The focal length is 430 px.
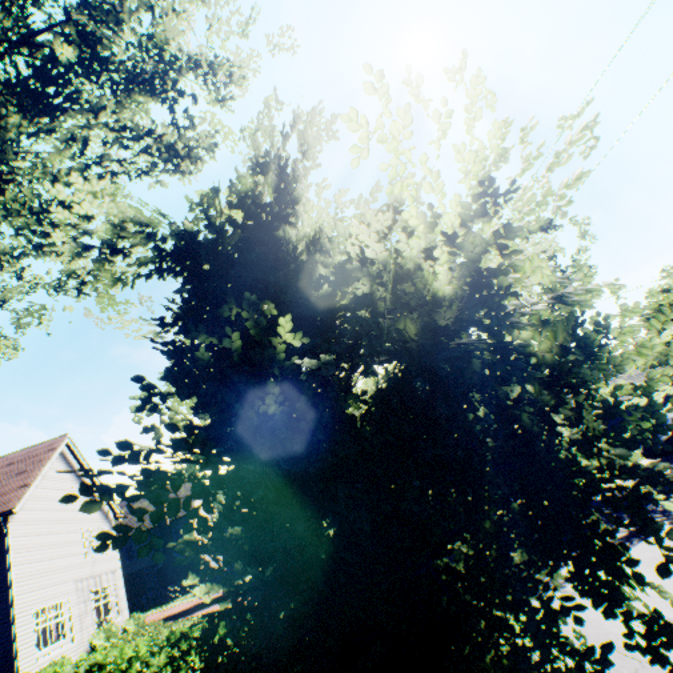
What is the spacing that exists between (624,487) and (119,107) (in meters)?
8.30

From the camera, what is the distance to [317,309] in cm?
357

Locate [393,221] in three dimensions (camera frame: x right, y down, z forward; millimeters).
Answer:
(453, -930, 3507)

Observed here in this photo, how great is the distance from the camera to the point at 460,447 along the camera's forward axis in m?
2.34

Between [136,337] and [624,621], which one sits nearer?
[624,621]

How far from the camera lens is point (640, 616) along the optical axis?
1862 mm

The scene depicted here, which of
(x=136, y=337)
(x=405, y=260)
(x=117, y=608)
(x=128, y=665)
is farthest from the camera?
(x=117, y=608)

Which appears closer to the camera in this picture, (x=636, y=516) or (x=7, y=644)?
(x=636, y=516)

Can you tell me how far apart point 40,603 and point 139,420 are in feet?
69.2

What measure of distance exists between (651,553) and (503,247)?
43.7ft

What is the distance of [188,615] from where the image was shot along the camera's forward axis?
88.3 ft

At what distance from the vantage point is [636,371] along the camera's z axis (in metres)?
42.0

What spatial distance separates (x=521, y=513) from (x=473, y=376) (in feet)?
2.68

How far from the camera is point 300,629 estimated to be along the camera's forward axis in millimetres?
2280

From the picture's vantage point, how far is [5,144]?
6434 mm

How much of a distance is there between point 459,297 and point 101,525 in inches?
1178

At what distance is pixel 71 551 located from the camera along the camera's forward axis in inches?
843

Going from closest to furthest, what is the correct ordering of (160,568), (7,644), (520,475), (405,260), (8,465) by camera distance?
(520,475) < (405,260) < (7,644) < (8,465) < (160,568)

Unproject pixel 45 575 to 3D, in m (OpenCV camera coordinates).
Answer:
(-13.59, 11.14, 18.90)

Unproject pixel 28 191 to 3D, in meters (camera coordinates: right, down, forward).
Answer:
(-4.83, -2.28, 6.37)

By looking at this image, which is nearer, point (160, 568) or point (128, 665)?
point (128, 665)

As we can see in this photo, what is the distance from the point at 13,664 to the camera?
15.6 m

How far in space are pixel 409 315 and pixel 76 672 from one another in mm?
16810
